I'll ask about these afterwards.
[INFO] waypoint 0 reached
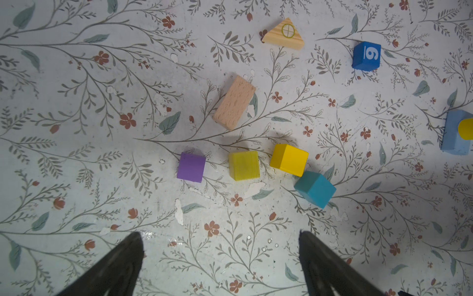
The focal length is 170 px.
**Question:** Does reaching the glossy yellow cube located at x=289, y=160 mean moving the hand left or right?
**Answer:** right

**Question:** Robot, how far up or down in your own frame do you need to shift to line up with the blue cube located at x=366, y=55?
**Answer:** up 3.5 inches

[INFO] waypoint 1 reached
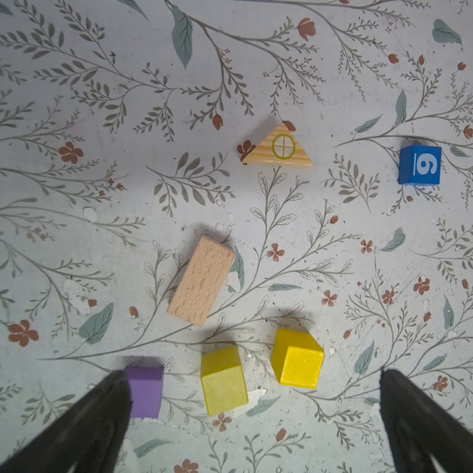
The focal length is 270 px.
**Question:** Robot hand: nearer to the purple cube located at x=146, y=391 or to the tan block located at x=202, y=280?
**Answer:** the tan block

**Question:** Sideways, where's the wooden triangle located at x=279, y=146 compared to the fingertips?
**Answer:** right 0.7 inches

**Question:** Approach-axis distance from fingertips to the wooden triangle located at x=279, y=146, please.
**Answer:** 5.9 inches

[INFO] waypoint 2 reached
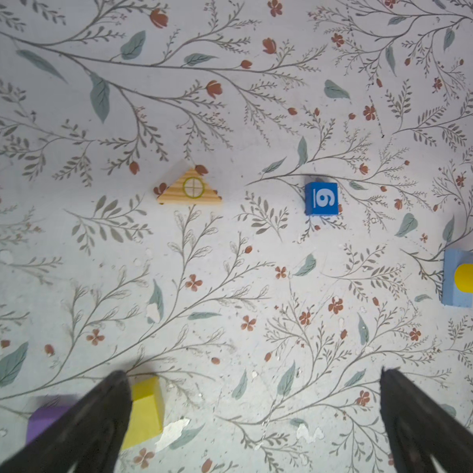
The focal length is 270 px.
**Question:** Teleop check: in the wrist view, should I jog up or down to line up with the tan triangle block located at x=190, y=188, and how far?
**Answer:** up 0.7 inches

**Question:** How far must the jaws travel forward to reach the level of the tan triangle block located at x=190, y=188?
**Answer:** 6.4 inches

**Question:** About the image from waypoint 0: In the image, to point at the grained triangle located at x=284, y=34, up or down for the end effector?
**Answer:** up

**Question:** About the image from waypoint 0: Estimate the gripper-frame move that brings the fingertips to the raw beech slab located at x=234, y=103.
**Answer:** right 0.7 inches, up 1.6 inches, forward 5.8 inches

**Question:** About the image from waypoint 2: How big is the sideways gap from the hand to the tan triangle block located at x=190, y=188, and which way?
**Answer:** left 2.2 inches

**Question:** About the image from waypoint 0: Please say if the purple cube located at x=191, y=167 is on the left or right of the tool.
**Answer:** left

